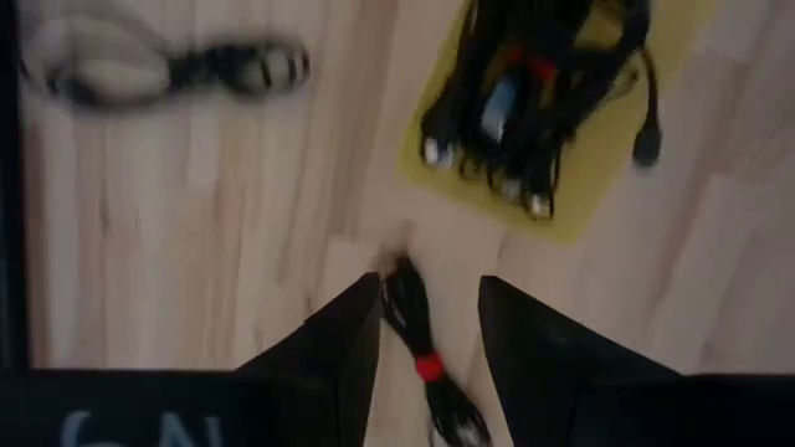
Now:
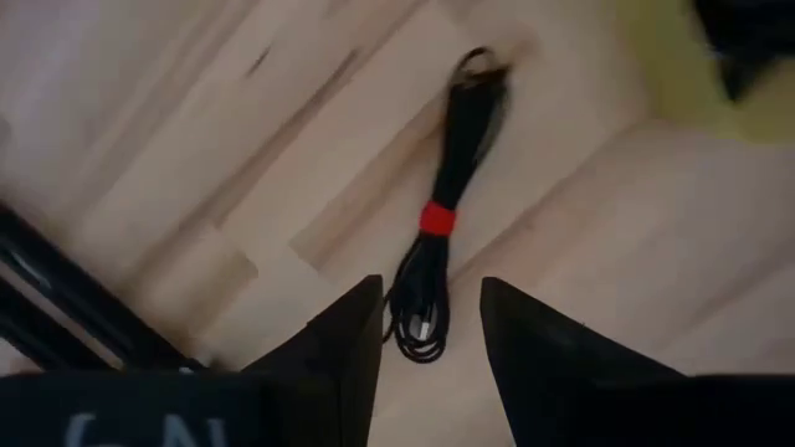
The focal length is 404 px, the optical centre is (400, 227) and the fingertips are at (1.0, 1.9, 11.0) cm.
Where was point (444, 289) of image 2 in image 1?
[467, 400]
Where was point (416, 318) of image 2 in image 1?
[461, 432]
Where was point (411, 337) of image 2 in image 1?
[466, 446]
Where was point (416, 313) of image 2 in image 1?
[458, 430]
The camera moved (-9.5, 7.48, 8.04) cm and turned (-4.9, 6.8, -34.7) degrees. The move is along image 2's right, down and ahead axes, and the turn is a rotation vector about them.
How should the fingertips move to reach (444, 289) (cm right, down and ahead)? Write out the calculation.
In image 1: (467, 400)
Lens distortion: small
Without the rotation = (467, 400) rotated by (4.9, -6.8, 34.7) degrees = (323, 356)
Disparity in x = 323 − 444 = -121 px
Pixels from centre = 323 − 400 = -77 px
Depth = (focal length × move right − pixels from centre × move ahead) ÷ disparity = (404 × (-9.5) − (-77) × 8.04) ÷ (-121) = (-3838 − (-619.08)) ÷ (-121) = -3218.92 ÷ (-121) = 26.6 cm
Right of the camera = (x − centre x) × depth ÷ focal length = (444 − 400) × 26.6 ÷ 404 = 2.9 cm
Down from the camera = (y − centre y) × depth ÷ focal length = (289 − 227) × 26.6 ÷ 404 = 4.1 cm
From the fingertips = (right, down, depth) − fingertips = (2.9, 4.1, 26.6) − (1.0, 1.9, 11.0) = (1.9, 2.2, 15.6) cm
Between the fingers? no
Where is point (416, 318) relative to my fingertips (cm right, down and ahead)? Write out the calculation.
In image 1: (461, 432)
Lens distortion: small
Without the rotation = (461, 432) rotated by (4.9, -6.8, 34.7) degrees = (301, 378)
Disparity in x = 301 − 416 = -115 px
Pixels from centre = 301 − 400 = -99 px
Depth = (focal length × move right − pixels from centre × move ahead) ÷ disparity = (404 × (-9.5) − (-99) × 8.04) ÷ (-115) = (-3838 − (-795.96)) ÷ (-115) = -3042.04 ÷ (-115) = 26.5 cm
Right of the camera = (x − centre x) × depth ÷ focal length = (416 − 400) × 26.5 ÷ 404 = 1.0 cm
Down from the camera = (y − centre y) × depth ÷ focal length = (318 − 227) × 26.5 ÷ 404 = 6.0 cm
From the fingertips = (right, down, depth) − fingertips = (1.0, 6.0, 26.5) − (1.0, 1.9, 11.0) = (0.0, 4.1, 15.5) cm
Between the fingers? no
